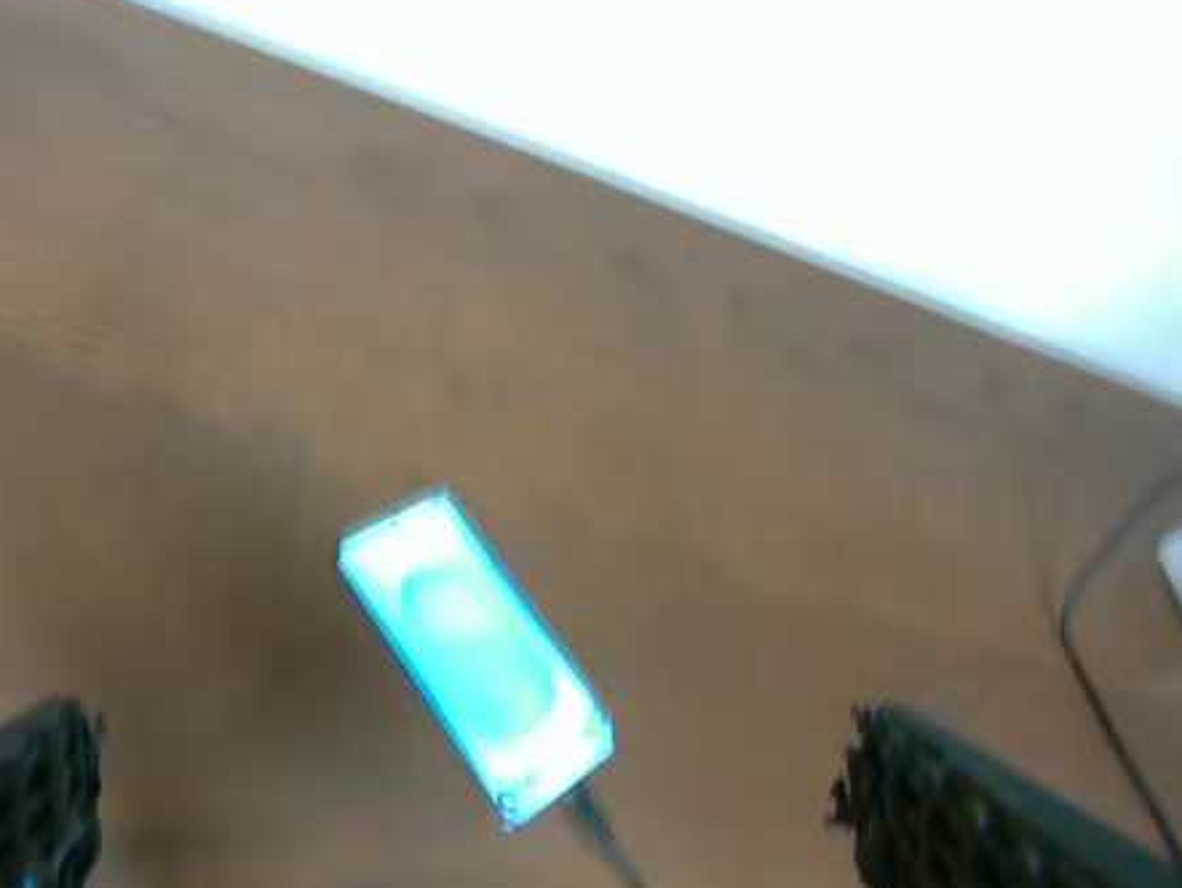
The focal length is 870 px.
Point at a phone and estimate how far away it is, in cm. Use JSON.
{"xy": [509, 696], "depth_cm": 39.0}
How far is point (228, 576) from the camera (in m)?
0.387
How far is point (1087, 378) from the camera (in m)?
0.773
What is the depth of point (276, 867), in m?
0.326
